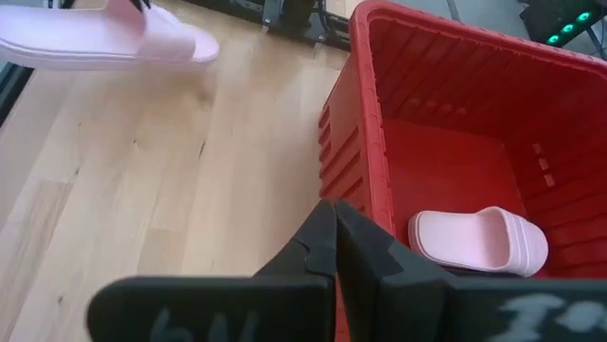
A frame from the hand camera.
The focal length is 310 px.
A gripper closing on the pale pink slide at [487, 241] needs an opening of about 9 centimeters.
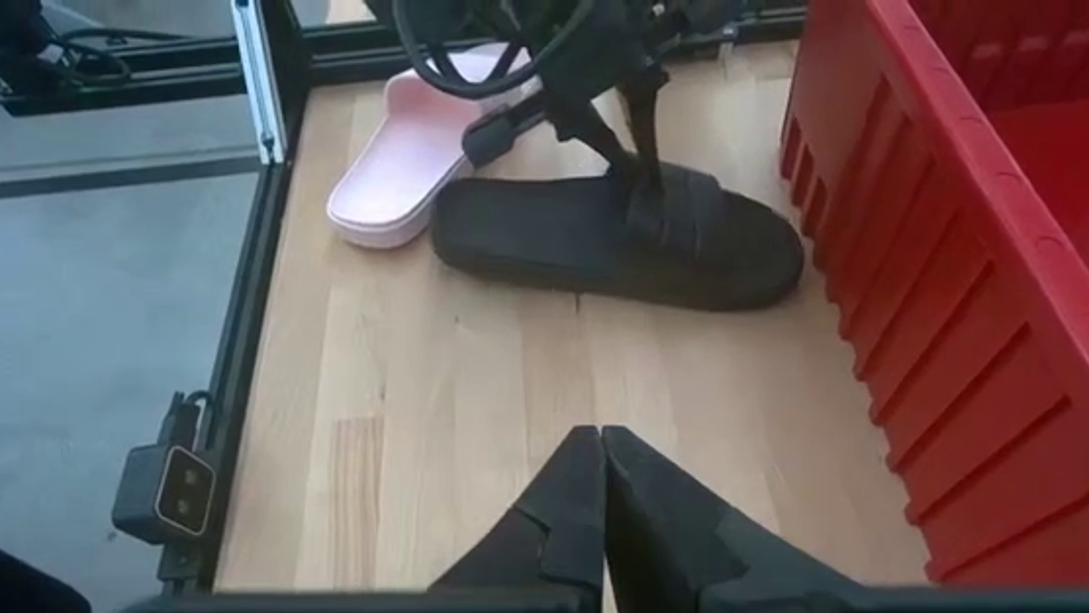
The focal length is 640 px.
A gripper closing on the black slide at [690, 247] needs an opening of about 7 centimeters.
